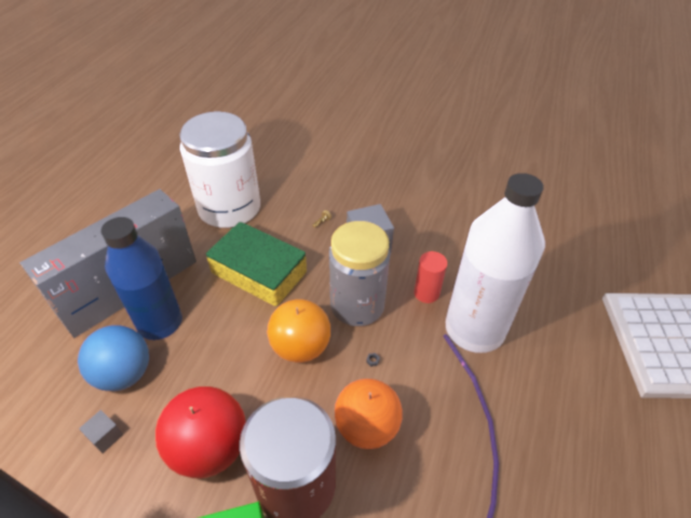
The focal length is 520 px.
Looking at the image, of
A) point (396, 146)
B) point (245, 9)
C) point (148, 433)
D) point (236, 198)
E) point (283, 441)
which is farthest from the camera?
point (245, 9)

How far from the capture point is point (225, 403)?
47.0cm

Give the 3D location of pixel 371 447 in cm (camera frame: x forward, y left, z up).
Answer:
(48.4, -2.5, -17.5)

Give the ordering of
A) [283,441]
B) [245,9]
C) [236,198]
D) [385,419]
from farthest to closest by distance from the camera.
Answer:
[245,9] → [236,198] → [385,419] → [283,441]

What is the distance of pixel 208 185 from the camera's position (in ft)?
2.120

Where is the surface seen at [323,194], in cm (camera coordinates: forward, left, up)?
(75.5, 3.2, 9.3)

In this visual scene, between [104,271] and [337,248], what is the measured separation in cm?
25.8

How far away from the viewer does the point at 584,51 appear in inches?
41.25

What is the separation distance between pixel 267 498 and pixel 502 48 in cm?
96.6

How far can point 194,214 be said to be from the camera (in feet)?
2.380

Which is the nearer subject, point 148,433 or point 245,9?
point 148,433

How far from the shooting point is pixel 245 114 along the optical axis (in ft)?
2.909

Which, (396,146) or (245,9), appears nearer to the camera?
(396,146)

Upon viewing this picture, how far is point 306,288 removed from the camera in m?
0.641

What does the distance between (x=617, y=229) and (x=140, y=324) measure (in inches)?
24.49

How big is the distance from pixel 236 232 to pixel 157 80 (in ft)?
1.553

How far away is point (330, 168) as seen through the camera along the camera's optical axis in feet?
2.605

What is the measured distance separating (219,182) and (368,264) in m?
0.237

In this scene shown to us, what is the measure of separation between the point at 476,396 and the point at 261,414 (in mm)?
244

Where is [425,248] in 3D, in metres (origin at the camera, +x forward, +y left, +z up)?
(0.687, -0.106, 0.014)

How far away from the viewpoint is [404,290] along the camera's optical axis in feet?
2.101

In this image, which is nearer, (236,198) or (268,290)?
(268,290)

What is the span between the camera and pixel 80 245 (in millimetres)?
551
